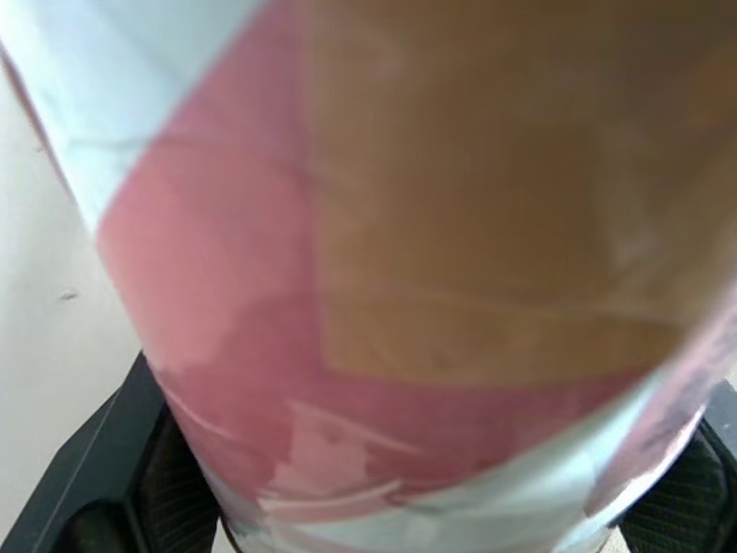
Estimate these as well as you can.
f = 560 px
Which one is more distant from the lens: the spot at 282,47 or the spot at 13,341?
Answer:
The spot at 13,341 is the more distant one.
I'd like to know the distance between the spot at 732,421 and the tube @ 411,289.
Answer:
Looks like 4.7 cm.
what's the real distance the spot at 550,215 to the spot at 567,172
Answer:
That's roughly 0.4 cm.
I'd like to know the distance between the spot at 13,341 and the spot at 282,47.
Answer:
approx 12.5 cm
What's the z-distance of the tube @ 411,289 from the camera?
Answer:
4.5 cm from the camera.
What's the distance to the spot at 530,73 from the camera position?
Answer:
3.9 cm, roughly.
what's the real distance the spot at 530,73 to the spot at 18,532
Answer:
Around 6.6 cm, point to point.
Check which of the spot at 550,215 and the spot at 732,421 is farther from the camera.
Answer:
The spot at 732,421, it's more distant.
